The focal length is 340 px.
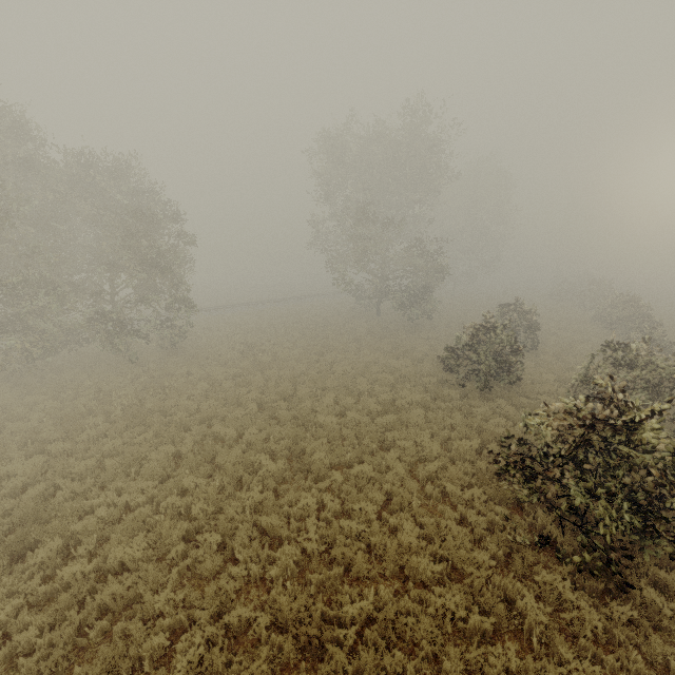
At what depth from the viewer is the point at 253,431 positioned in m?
12.1

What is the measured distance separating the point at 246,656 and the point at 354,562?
2.43m

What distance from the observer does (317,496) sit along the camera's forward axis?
895 cm

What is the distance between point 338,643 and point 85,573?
515cm

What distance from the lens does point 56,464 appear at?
10.0m

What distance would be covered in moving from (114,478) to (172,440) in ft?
7.49

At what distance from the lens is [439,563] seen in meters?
7.30

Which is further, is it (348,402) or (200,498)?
(348,402)

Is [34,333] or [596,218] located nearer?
[34,333]

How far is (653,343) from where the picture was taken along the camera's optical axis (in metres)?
19.1

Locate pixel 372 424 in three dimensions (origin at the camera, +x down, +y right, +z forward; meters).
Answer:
(3.25, 1.32, 12.60)

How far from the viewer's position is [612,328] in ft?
86.9

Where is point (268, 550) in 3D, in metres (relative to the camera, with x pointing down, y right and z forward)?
(4.86, -1.58, 7.71)

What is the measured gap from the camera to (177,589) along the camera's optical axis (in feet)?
22.4

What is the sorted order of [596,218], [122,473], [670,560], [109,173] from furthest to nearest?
[596,218]
[109,173]
[122,473]
[670,560]

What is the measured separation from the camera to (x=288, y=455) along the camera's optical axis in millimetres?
11227

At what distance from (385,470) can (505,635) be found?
496 centimetres

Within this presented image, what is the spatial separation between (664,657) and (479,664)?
123 inches

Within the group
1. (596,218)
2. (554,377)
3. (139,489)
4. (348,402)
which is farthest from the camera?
(596,218)

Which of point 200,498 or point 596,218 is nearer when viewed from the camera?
point 200,498

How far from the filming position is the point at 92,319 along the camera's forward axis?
1756 cm
